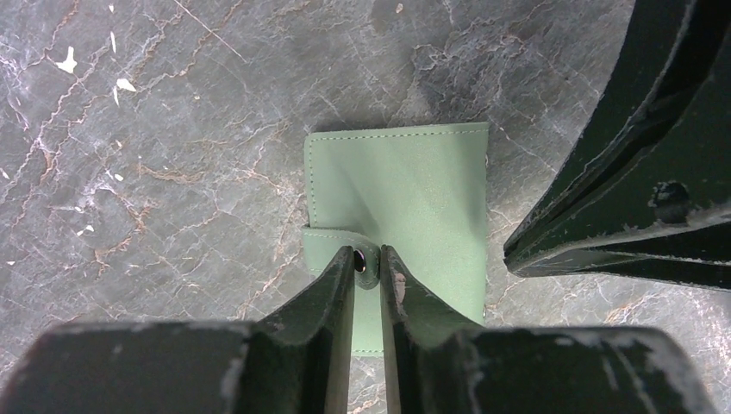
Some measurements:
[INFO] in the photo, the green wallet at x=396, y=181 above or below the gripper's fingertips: above
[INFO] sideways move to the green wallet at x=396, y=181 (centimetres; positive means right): 1.2
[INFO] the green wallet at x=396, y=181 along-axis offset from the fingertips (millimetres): 25
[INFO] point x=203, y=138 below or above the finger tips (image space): above
